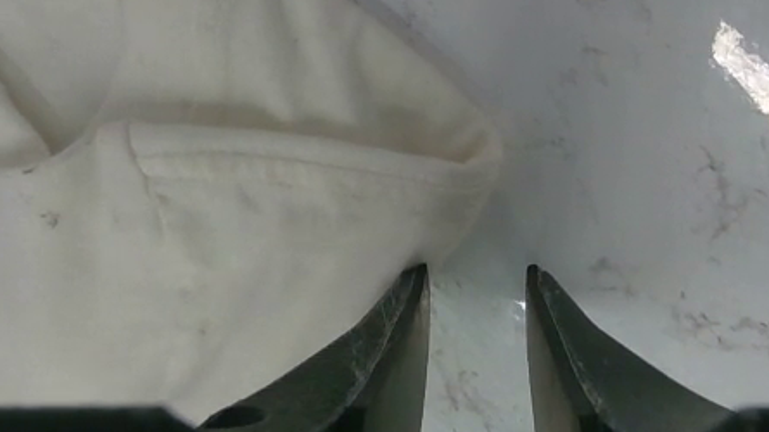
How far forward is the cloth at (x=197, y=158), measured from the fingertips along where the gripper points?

Roughly 2.3 cm ahead of the tips.

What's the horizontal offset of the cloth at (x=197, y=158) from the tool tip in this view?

6.2 cm left, roughly.

